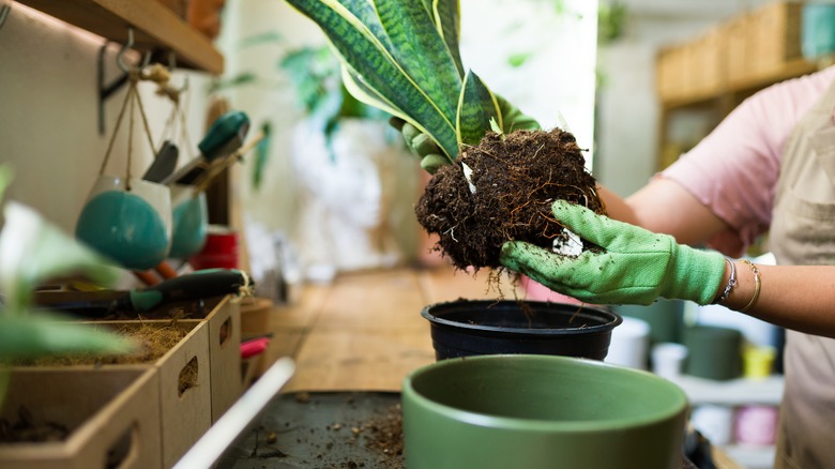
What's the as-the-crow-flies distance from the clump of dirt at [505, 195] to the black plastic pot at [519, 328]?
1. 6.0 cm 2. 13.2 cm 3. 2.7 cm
2. 13.2 cm
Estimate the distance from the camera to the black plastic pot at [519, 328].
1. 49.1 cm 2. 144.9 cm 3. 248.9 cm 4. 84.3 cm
4. 84.3 cm
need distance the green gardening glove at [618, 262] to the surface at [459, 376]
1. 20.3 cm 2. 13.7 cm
1. 20.3 cm
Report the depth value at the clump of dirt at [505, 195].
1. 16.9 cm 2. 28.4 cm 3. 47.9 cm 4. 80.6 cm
4. 80.6 cm
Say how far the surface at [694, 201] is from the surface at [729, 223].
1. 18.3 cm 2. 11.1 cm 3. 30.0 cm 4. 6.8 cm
4. 6.8 cm
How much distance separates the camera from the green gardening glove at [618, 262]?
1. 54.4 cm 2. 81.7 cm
2. 81.7 cm
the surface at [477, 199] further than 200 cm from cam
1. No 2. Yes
1. No
